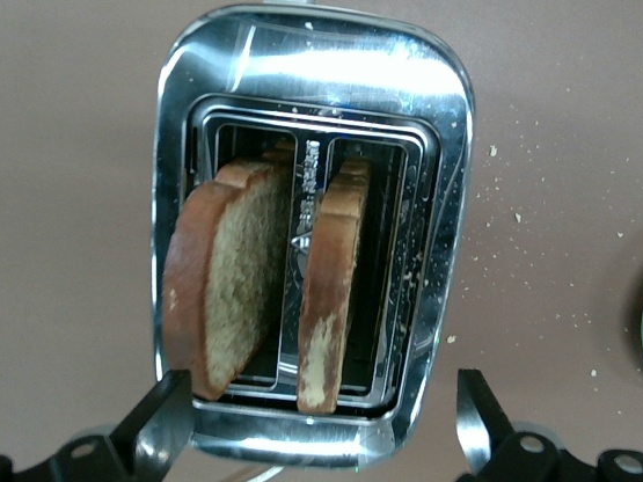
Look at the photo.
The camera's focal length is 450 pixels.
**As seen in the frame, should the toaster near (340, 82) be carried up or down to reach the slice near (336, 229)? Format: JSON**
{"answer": "down"}

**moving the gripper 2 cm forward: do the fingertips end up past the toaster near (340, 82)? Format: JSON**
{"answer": false}

